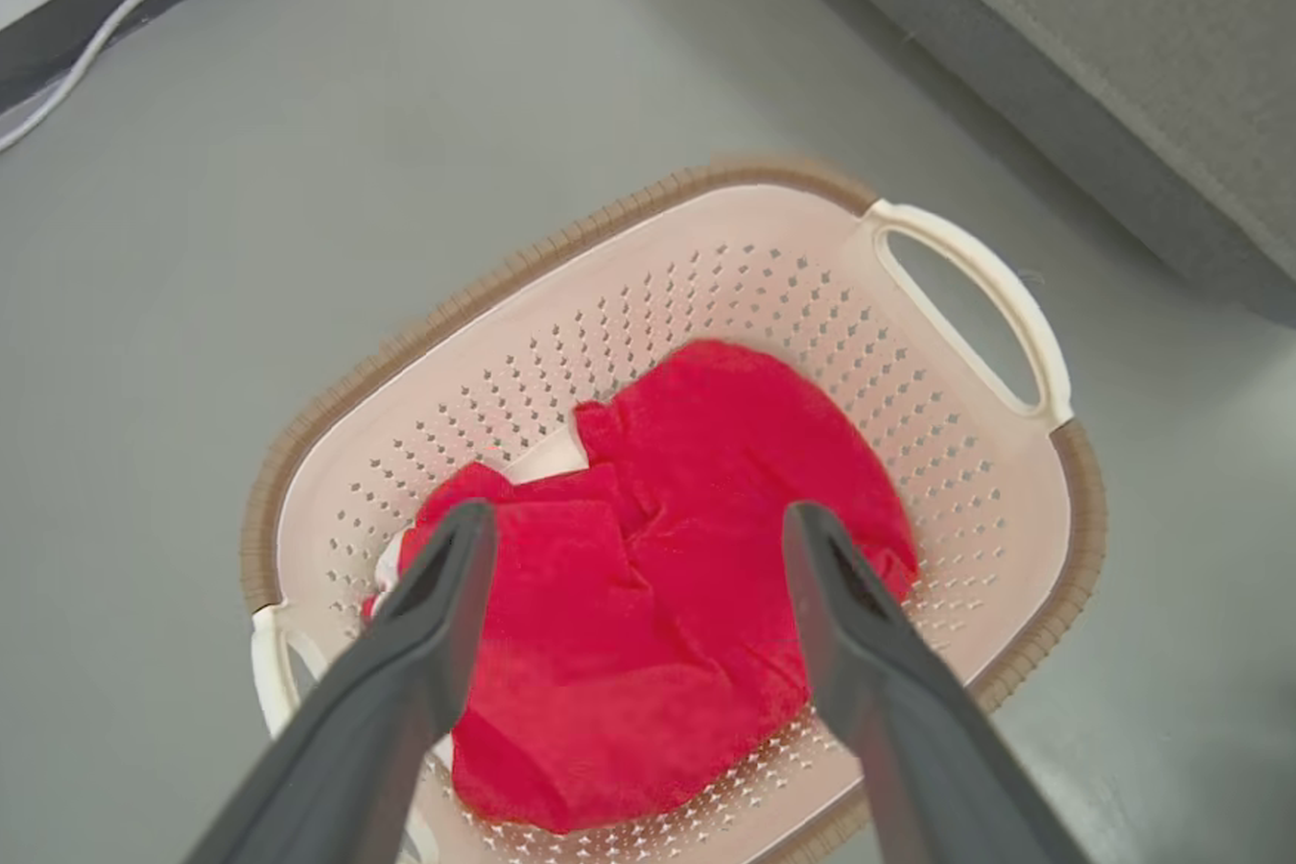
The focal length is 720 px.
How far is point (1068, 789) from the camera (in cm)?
34.8
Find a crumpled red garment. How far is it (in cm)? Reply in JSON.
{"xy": [660, 598], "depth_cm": 34.4}
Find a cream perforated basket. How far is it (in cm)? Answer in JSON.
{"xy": [704, 258], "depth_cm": 32.1}
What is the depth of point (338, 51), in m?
0.440
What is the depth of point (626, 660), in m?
0.310
